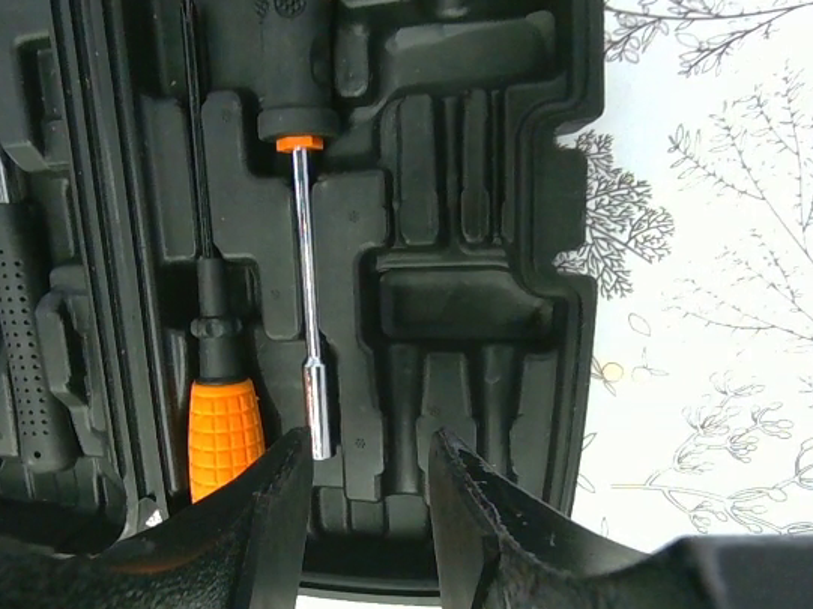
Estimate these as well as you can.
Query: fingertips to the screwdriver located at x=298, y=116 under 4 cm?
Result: No
